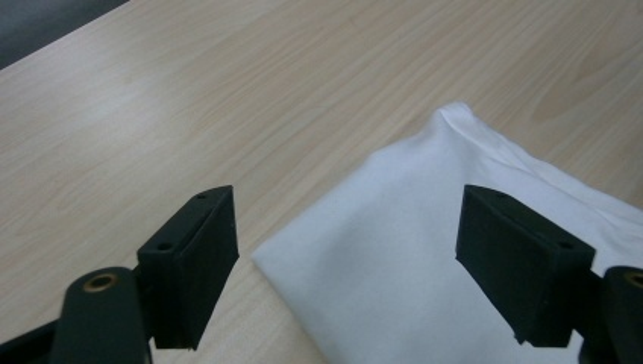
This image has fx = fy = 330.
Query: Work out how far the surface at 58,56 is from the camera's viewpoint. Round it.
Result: Somewhere near 29 centimeters.
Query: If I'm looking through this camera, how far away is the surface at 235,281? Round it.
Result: 18 centimeters from the camera.
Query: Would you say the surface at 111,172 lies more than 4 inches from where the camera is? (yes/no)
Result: yes
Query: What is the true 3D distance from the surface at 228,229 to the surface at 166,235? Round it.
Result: About 2 centimeters, straight-line.
